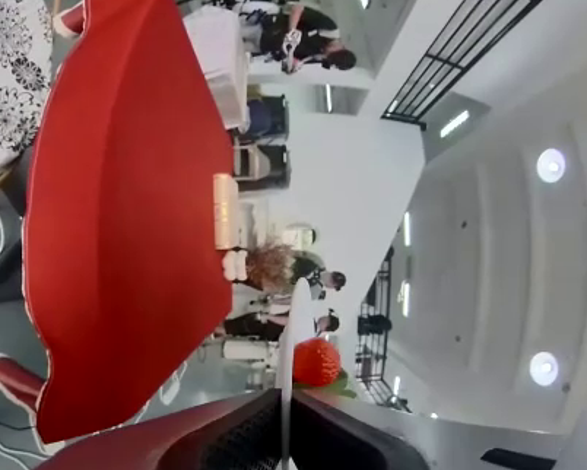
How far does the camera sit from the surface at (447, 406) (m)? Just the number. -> 4.18
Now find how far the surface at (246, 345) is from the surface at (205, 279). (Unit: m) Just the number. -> 3.05
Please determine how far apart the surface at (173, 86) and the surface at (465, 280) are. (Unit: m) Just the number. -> 6.46
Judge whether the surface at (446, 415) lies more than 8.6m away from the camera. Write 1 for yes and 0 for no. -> 0
